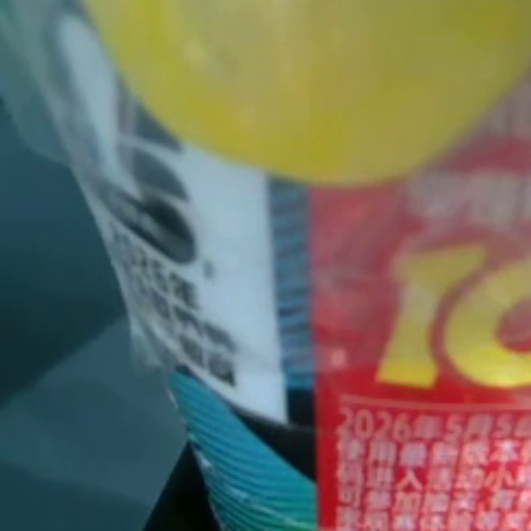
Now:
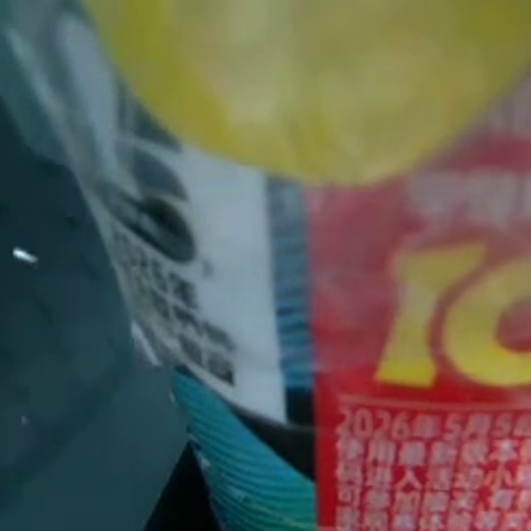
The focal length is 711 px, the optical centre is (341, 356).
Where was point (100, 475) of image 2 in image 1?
out of view
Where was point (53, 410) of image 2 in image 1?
out of view
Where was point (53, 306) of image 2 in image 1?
out of view
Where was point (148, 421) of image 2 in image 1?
out of view
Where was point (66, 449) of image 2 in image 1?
out of view
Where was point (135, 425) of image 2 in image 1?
out of view
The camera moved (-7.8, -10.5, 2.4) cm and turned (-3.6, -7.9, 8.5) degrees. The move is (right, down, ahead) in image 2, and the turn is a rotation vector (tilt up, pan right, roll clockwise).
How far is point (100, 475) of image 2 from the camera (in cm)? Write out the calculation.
In image 1: out of view, so can't triangulate
Depth by eye ≈ 30.2 cm
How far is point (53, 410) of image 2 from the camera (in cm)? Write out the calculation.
In image 1: out of view, so can't triangulate
Depth by eye ≈ 29.9 cm
